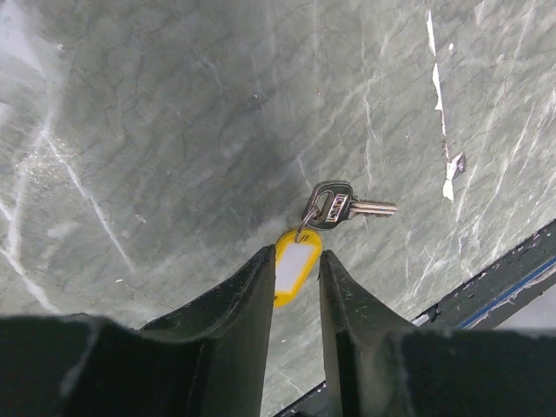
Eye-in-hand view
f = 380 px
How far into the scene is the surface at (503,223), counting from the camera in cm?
24.3 cm
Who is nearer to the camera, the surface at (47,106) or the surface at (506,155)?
The surface at (47,106)
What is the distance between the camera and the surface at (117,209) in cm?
13.0 cm
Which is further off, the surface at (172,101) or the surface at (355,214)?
The surface at (355,214)
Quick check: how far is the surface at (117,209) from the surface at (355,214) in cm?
10.1 cm
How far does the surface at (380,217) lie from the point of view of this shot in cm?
18.7 cm
